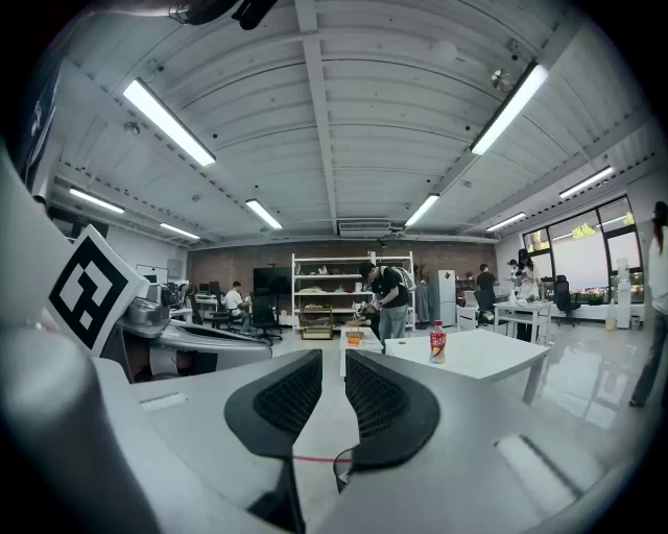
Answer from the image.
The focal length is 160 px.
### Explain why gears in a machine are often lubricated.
Lubrication reduces friction and wear between the gear teeth.

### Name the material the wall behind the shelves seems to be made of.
brick

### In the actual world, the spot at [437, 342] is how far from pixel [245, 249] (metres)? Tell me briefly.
Straight-line distance, the spot at [437, 342] to pixel [245, 249]: 5.29 m.

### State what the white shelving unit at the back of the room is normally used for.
storing and displaying items

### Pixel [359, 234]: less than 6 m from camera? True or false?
True

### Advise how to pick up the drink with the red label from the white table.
grip its sides gently, keeping it upright

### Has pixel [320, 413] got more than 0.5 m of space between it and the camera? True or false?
True

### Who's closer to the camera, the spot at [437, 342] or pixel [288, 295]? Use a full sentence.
In the depth comparison of the spot at [437, 342] and pixel [288, 295], the closer one is the spot at [437, 342].

